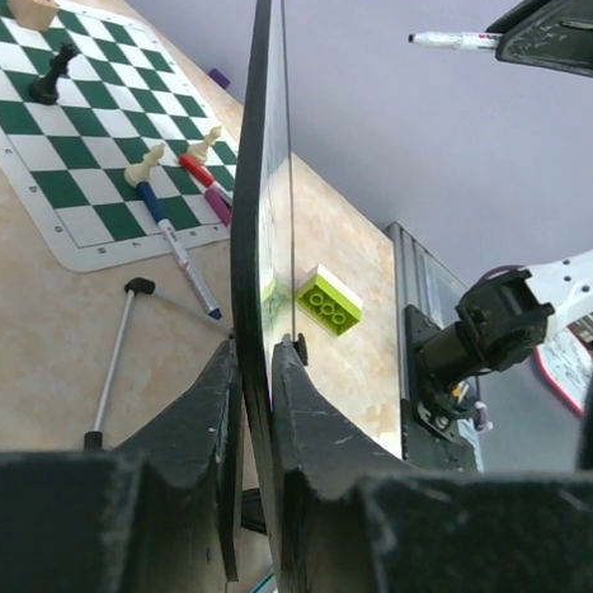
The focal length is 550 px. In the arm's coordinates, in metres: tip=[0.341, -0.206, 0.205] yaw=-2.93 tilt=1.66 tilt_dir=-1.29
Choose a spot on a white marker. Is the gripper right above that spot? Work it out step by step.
White marker: pixel (465, 41)
Spot straight below the gripper: (13, 568)
Gap right in the image: about 0.089 m
Gap up in the image: about 0.219 m
Image right, in the arm's axes = (cos(yaw), sin(yaw)) = (cos(-2.93), sin(-2.93)) = (-0.978, -0.210)
Image up, in the arm's axes = (-sin(yaw), cos(yaw)) = (0.210, -0.978)
Move = gap right * image right + gap up * image up = 0.089 * (-0.978, -0.210) + 0.219 * (0.210, -0.978) = (-0.041, -0.233) m
Goal = tip + move = (0.341, -0.206) + (-0.041, -0.233) = (0.300, -0.439) m
Distance to move = sqrt((-0.041)^2 + (-0.233)^2) = 0.237 m
Lined up (within 0.02 m)? 0.237 >= 0.02, so no
